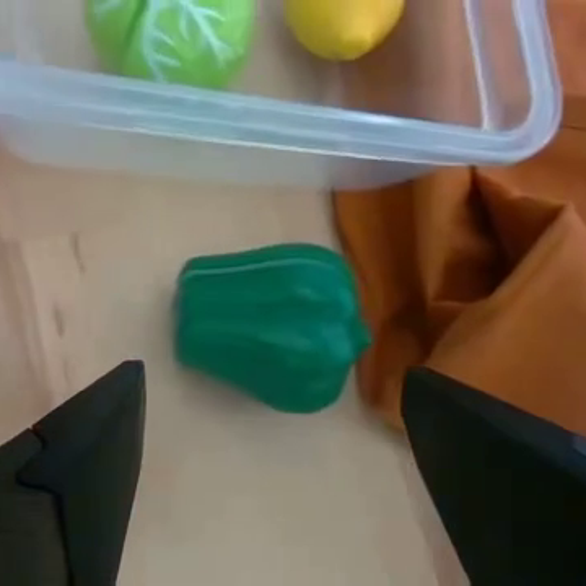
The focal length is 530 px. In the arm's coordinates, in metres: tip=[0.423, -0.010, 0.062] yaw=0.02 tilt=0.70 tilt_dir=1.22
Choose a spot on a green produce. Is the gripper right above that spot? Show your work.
Green produce: at (269, 332)
Spot straight below the gripper: (196, 410)
Gap right in the image ≈ 0.010 m
Gap up in the image ≈ 0.018 m
Image right, in the arm's axes = (cos(yaw), sin(yaw)) = (cos(0.02), sin(0.02)) = (1.000, 0.020)
Image up, in the arm's axes = (-sin(yaw), cos(yaw)) = (-0.020, 1.000)
Move = gap right × image right + gap up × image up = 0.010 × (1.000, 0.020) + 0.018 × (-0.020, 1.000) = (0.010, 0.018) m
Goal = tip + move = (0.423, -0.010) + (0.010, 0.018) = (0.433, 0.008) m
Length of the move = √(0.010² + 0.018²) = 0.021 m
Lined up (within 0.02 m)? 0.021 ≥ 0.02, so no
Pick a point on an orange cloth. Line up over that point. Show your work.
Orange cloth: at (523, 261)
Spot straight below the gripper: (196, 410)
Gap right in the image ≈ 0.078 m
Gap up in the image ≈ 0.038 m
Image right, in the arm's axes = (cos(yaw), sin(yaw)) = (cos(0.02), sin(0.02)) = (1.000, 0.020)
Image up, in the arm's axes = (-sin(yaw), cos(yaw)) = (-0.020, 1.000)
Move = gap right × image right + gap up × image up = 0.078 × (1.000, 0.020) + 0.038 × (-0.020, 1.000) = (0.077, 0.040) m
Goal = tip + move = (0.423, -0.010) + (0.077, 0.040) = (0.500, 0.030) m
Length of the move = √(0.077² + 0.040²) = 0.087 m
Lined up before moving (within 0.02 m)? 0.087 ≥ 0.02, so no
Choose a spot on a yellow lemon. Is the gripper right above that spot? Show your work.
Yellow lemon: at (342, 26)
Spot straight below the gripper: (196, 410)
Gap right in the image ≈ 0.040 m
Gap up in the image ≈ 0.125 m
Image right, in the arm's axes = (cos(yaw), sin(yaw)) = (cos(0.02), sin(0.02)) = (1.000, 0.020)
Image up, in the arm's axes = (-sin(yaw), cos(yaw)) = (-0.020, 1.000)
Move = gap right × image right + gap up × image up = 0.040 × (1.000, 0.020) + 0.125 × (-0.020, 1.000) = (0.037, 0.126) m
Goal = tip + move = (0.423, -0.010) + (0.037, 0.126) = (0.460, 0.116) m
Length of the move = √(0.037² + 0.126²) = 0.131 m
Lined up (within 0.02 m)? 0.131 ≥ 0.02, so no
